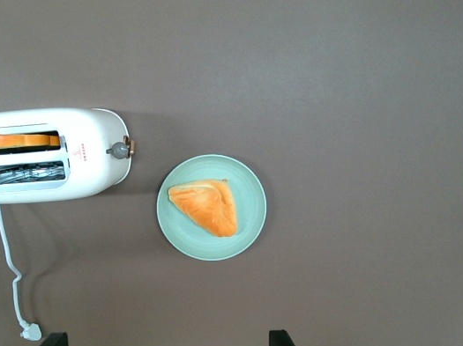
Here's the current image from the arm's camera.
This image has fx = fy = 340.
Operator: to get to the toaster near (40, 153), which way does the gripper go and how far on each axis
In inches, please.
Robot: left by 8.1, up by 3.7 and forward by 13.0
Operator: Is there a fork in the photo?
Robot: No, there's no fork.
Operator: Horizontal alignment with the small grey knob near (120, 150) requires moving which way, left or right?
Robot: left
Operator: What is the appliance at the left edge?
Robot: It is a white toaster.
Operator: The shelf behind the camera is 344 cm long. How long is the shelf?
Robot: The shelf is 344 cm long.
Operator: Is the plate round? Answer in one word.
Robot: Yes
